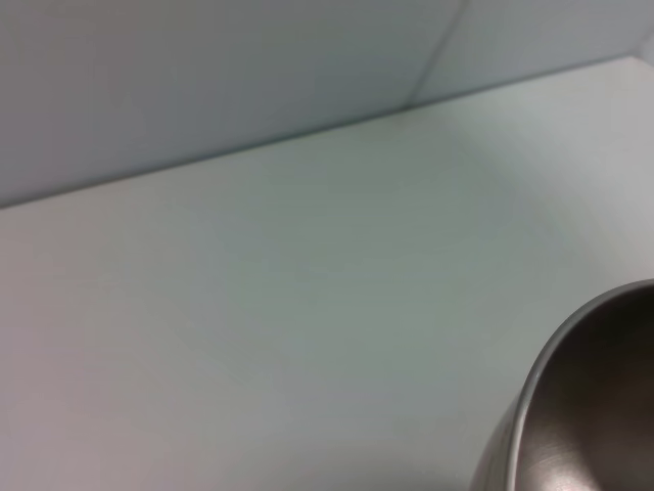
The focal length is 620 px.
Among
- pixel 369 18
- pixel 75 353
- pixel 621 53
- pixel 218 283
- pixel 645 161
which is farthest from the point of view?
pixel 621 53

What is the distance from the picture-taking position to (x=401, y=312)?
1.160ft

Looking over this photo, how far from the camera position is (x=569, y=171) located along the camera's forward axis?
50.7cm

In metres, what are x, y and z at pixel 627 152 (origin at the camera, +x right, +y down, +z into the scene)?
(0.273, -0.084, 0.557)

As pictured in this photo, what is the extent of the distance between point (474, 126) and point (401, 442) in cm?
29.3

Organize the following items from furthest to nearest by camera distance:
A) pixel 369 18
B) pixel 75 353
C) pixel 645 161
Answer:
pixel 645 161, pixel 369 18, pixel 75 353

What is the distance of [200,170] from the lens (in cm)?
37.4

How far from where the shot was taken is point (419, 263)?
38.4cm

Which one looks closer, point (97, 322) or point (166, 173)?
point (97, 322)

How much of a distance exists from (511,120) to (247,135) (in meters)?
0.251

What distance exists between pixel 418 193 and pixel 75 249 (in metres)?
0.225

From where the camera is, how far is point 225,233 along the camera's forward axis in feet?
1.146

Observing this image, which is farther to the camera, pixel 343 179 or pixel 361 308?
pixel 343 179

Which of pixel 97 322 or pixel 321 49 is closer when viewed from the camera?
pixel 97 322

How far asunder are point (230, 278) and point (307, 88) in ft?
0.443

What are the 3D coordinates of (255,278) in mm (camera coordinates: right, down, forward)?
(-35, 17, 336)

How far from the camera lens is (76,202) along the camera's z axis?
33.0 cm

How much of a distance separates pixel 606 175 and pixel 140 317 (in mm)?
403

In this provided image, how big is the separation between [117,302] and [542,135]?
0.384 meters

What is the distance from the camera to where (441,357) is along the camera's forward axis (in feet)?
1.123

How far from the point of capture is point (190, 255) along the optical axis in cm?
33.3

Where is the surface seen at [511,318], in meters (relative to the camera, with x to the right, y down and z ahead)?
(0.116, 0.043, 0.378)

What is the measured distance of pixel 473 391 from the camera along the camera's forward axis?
33.4 cm
